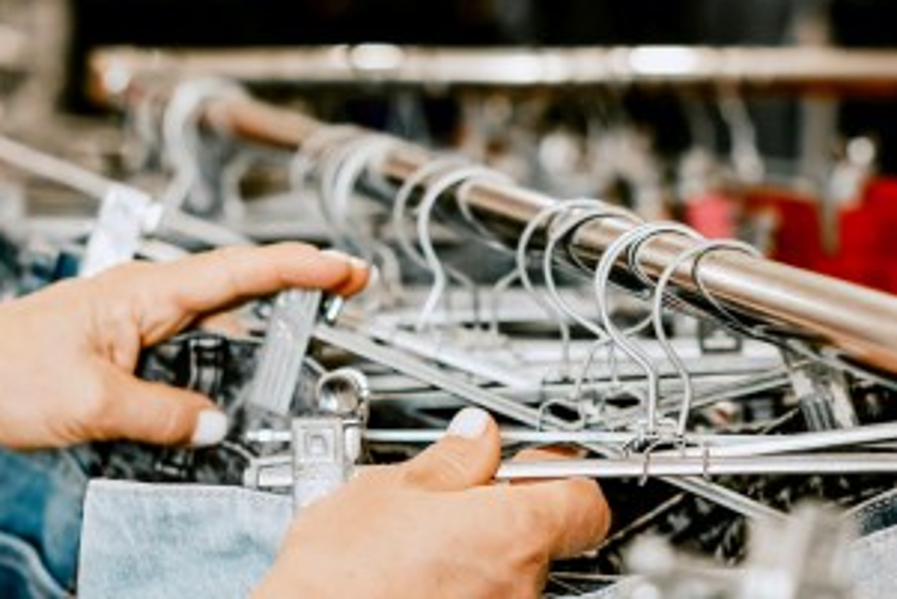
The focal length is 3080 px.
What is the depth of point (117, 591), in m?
1.261
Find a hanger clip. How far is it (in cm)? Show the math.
Position in the image: (320, 442)
Edge pixels: (284, 490), (365, 376)
Size in pixels = √((365 - 284)² + (490 - 376)²) = 140 px
Actual size ≈ 5.7 cm
Depth = focal length · actual size / size in pixels = 3080 · 5.7 / 140 = 125.4 cm
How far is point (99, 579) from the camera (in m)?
1.263
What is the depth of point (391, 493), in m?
1.189
